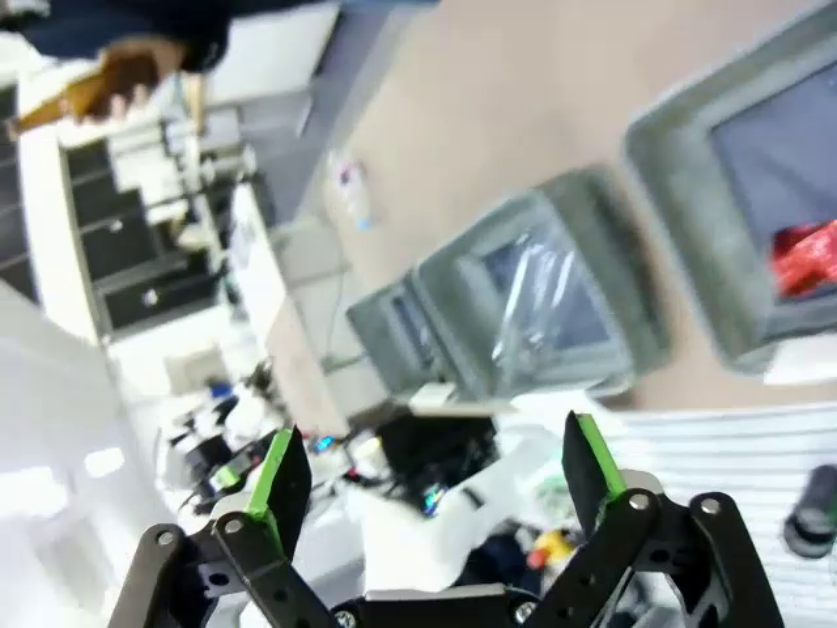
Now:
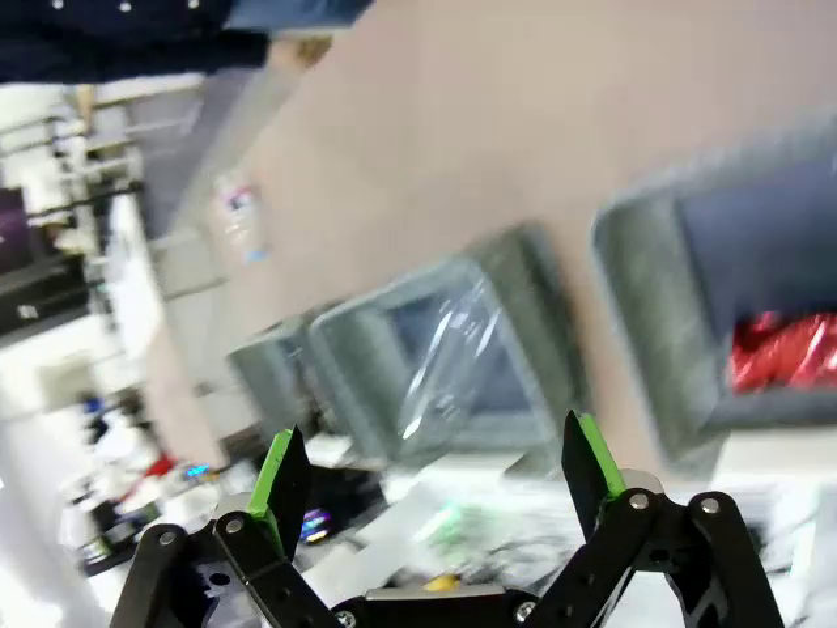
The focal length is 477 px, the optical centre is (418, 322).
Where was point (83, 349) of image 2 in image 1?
[212, 339]
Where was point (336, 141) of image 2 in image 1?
[426, 111]
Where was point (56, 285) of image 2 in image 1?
[180, 276]
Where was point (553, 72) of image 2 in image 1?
[593, 24]
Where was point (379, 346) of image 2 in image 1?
[477, 290]
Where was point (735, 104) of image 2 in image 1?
[745, 27]
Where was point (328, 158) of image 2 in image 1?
[421, 127]
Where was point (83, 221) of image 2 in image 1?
[202, 215]
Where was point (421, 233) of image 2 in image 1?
[505, 183]
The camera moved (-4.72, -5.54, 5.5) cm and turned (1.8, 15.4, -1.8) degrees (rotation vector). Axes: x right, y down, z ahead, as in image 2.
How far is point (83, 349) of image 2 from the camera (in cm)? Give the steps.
Match in image 1: (212, 339)
Lens distortion: too large to triangulate
Estimated depth ≈ 475.7 cm
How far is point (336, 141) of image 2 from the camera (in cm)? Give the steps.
Match in image 1: (426, 111)
Lens distortion: too large to triangulate
Estimated depth ≈ 60.1 cm
